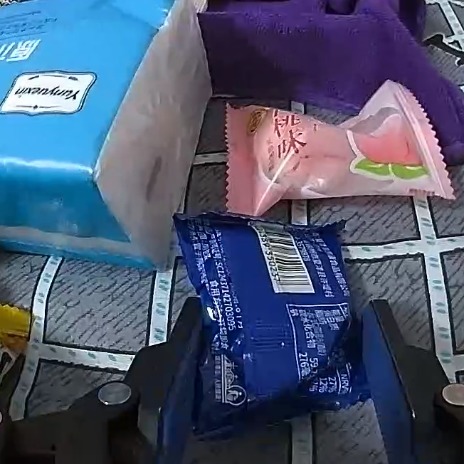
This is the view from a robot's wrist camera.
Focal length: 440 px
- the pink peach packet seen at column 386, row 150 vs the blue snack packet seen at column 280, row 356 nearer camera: the blue snack packet
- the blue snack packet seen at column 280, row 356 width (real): 3.8cm
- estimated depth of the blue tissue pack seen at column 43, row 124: 9.5cm
